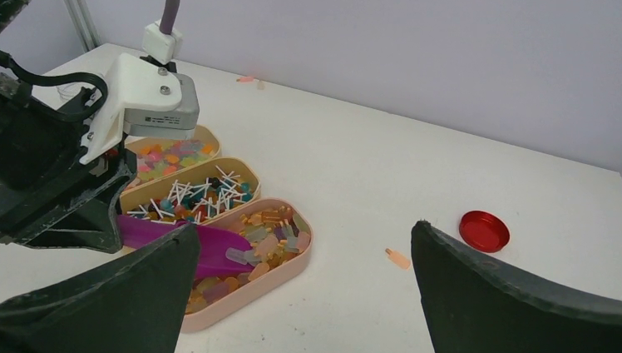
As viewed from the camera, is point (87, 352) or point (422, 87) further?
point (422, 87)

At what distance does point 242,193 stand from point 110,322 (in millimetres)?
411

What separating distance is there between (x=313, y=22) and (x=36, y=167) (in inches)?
21.29

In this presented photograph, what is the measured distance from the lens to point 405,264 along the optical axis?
451mm

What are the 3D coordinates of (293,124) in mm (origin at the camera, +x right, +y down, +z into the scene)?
(-33, -94, 660)

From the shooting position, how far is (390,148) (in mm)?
622

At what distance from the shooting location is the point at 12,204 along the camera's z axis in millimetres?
219

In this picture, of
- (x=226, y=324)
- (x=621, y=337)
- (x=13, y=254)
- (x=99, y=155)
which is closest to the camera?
(x=621, y=337)

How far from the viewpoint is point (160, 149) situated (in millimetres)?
547

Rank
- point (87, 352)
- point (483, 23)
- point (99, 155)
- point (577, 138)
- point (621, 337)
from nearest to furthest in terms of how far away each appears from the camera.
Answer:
point (621, 337)
point (87, 352)
point (99, 155)
point (483, 23)
point (577, 138)

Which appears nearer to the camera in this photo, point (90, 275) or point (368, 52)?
point (90, 275)

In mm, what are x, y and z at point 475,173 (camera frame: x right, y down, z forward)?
(267, -4, 585)

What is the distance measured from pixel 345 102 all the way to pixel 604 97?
16.38 inches

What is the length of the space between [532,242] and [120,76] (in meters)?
0.520

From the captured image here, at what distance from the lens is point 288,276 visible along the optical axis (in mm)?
413

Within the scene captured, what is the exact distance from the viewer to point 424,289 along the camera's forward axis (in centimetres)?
13.2

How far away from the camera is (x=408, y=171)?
0.581m

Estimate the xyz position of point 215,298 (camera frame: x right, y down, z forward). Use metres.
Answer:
(-0.101, 0.129, 0.374)

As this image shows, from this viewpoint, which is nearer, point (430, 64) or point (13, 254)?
point (13, 254)

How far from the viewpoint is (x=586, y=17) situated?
1.631 ft

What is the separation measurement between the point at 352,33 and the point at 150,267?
2.012ft

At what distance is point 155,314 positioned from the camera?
4.04 inches

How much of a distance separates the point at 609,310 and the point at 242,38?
2.480ft
